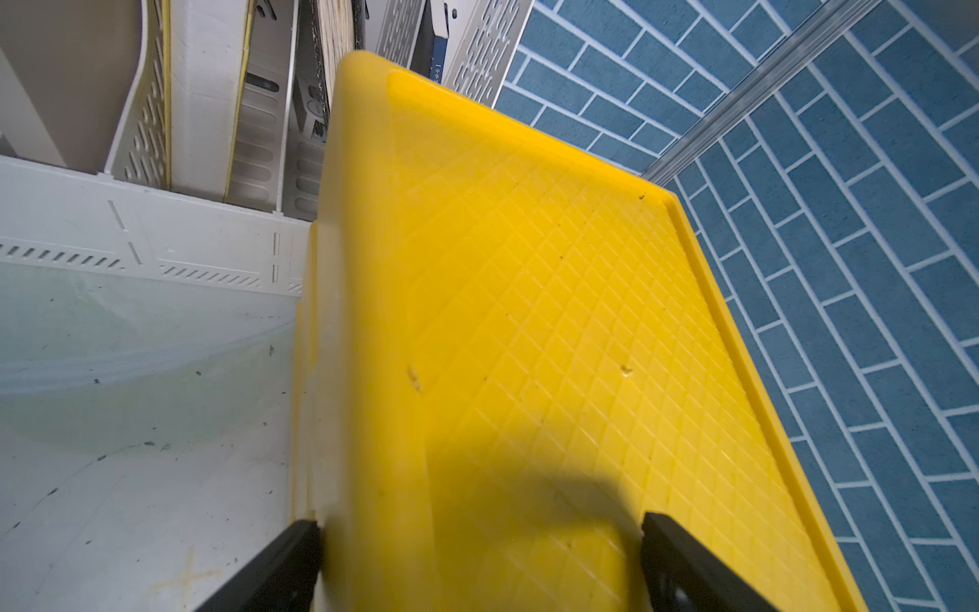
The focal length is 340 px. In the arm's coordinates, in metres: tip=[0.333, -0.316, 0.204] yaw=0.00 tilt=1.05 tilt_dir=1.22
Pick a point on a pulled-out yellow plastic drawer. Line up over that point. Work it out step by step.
Pulled-out yellow plastic drawer: at (528, 393)
Spot straight below the gripper: (478, 522)
Gap right in the image ≈ 0.001 m
Gap up in the image ≈ 0.027 m
Image right, in the arm's axes = (cos(yaw), sin(yaw)) = (cos(0.00), sin(0.00)) = (1.000, 0.000)
Image up, in the arm's axes = (-sin(yaw), cos(yaw)) = (0.000, 1.000)
Move = gap right × image right + gap up × image up = 0.001 × (1.000, 0.000) + 0.027 × (0.000, 1.000) = (0.001, 0.027) m
New position = tip + move = (0.333, -0.316) + (0.001, 0.027) = (0.334, -0.289) m
Length of the move = √(0.001² + 0.027²) = 0.027 m
Already lined up (within 0.02 m)? 0.027 ≥ 0.02, so no
